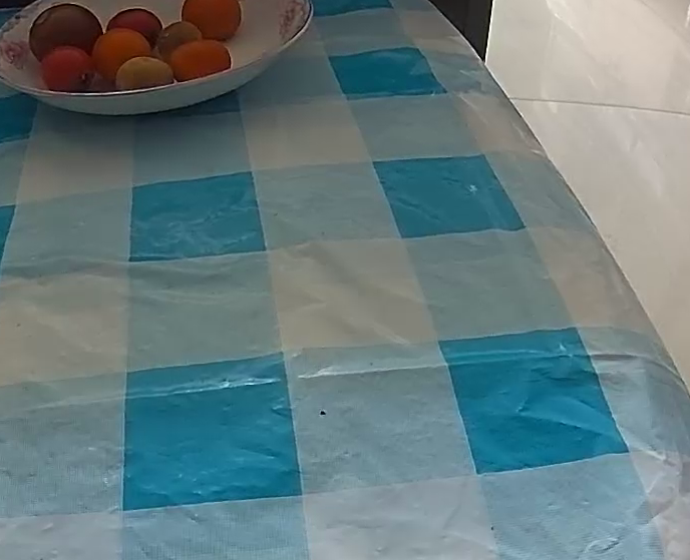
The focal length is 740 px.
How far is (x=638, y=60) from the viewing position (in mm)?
1151

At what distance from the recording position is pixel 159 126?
0.364 m

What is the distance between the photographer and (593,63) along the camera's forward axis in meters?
1.111

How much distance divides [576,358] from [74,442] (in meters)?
0.177

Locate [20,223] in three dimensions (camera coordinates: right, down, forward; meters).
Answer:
(-0.142, -0.029, 0.310)

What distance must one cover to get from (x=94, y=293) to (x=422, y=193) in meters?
0.147

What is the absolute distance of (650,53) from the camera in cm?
118.3

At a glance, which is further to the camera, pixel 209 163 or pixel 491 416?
pixel 209 163

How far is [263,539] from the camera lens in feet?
0.673

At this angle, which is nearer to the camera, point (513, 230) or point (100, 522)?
point (100, 522)

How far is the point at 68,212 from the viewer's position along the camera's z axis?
31.5cm

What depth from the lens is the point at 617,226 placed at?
0.791 meters

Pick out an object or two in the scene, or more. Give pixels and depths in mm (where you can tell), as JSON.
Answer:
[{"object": "white bowl", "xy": [266, 53]}, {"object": "fruits", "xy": [136, 48], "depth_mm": 372}, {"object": "counter", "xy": [216, 333], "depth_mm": 263}]

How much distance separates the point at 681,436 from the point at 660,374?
0.029 meters

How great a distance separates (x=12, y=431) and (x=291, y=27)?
269 millimetres

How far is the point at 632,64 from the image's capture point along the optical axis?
44.58 inches

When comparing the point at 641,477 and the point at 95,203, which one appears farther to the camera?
the point at 95,203

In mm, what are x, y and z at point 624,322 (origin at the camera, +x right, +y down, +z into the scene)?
(111, 12, 280)
